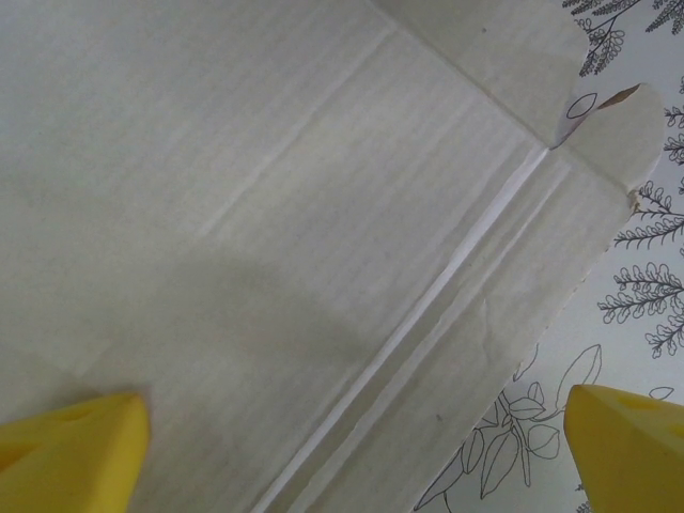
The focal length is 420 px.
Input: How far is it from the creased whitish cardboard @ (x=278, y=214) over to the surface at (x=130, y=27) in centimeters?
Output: roughly 6 cm
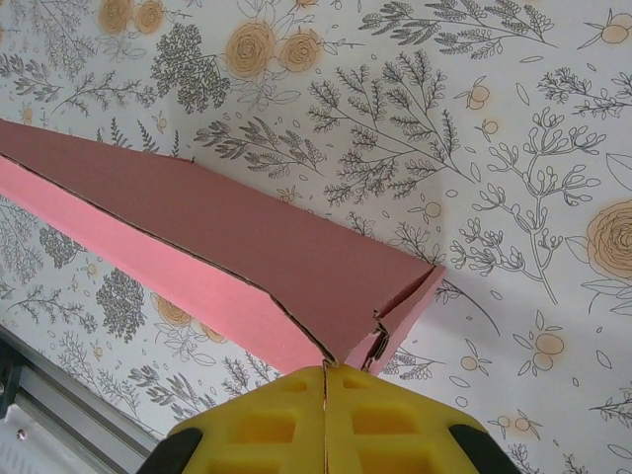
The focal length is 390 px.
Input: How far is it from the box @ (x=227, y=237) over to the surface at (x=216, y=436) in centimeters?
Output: roughly 10 cm
